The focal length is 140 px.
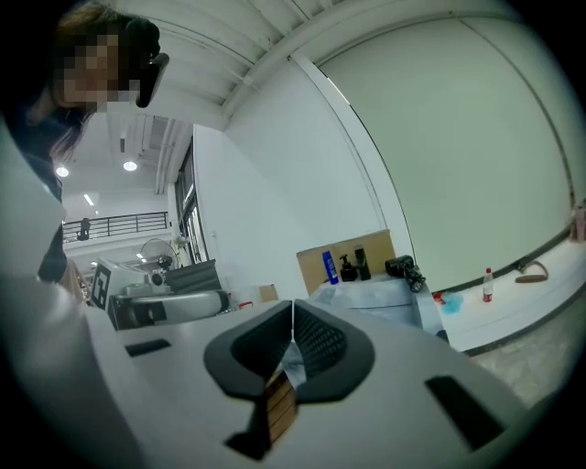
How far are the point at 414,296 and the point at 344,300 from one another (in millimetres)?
328

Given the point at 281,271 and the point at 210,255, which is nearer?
the point at 281,271

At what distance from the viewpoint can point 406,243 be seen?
1.794 feet

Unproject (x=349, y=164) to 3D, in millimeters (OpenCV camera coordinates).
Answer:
(309, -379, 688)

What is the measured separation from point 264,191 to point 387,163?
0.89 metres

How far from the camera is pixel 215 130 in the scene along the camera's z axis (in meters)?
1.49

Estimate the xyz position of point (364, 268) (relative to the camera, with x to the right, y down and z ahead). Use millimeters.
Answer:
(334, 168, 592)

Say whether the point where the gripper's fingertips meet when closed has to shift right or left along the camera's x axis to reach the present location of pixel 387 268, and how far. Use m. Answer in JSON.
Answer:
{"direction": "right", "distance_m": 0.423}

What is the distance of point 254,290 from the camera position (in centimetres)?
117.7

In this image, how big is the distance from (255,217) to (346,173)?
79.0 cm

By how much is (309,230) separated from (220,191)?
121.9cm

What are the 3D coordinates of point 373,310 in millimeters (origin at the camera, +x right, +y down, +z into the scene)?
(359, 352, 523)

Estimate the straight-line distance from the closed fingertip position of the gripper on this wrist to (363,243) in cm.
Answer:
67.1

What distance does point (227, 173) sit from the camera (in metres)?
1.35

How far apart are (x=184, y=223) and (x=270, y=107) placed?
371.2 cm

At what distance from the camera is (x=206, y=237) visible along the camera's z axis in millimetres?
1844

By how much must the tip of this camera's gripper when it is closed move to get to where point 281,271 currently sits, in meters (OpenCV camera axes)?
(-0.086, 0.252, 0.954)

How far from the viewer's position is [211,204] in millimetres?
1641

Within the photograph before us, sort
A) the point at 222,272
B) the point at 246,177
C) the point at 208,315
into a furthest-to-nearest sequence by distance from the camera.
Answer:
1. the point at 222,272
2. the point at 246,177
3. the point at 208,315

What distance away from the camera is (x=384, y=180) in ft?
1.88

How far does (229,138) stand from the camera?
4.256 feet

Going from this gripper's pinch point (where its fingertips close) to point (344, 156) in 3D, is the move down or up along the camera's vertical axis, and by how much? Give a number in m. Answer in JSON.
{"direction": "up", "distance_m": 0.485}

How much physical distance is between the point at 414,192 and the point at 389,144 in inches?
12.94

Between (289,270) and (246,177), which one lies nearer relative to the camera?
(289,270)

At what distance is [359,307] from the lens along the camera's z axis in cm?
57.3

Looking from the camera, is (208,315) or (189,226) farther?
(189,226)

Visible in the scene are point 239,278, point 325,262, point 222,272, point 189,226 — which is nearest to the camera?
point 325,262
